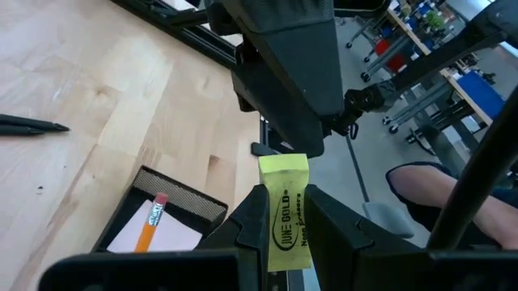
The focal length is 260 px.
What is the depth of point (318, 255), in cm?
8.3
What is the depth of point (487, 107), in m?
2.90
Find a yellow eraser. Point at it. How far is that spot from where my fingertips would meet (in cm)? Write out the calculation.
Where the fingertips would meet: at (285, 193), depth ≈ 11.0 cm
Yellow eraser: at (285, 212), depth ≈ 10.4 cm
Forward = object depth − fingertip depth = 10.4 − 11.0 = -0.6 cm
Right of the fingertips ≈ -0.1 cm
Down from the fingertips ≈ 0.6 cm
Straight-line distance = √(forward² + right² + down²) = √((-0.6)² + (-0.1)² + 0.6²) = 0.9 cm
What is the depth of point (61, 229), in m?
0.23
